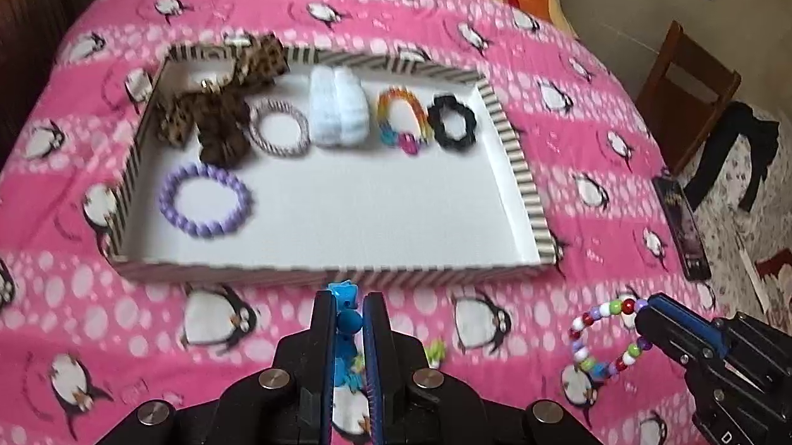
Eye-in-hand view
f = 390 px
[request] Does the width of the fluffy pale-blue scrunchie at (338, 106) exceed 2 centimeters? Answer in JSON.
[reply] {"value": true}
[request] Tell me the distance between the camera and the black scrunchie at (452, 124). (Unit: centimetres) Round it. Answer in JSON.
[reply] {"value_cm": 38}
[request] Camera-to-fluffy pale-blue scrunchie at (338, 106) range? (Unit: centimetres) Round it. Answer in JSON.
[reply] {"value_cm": 32}
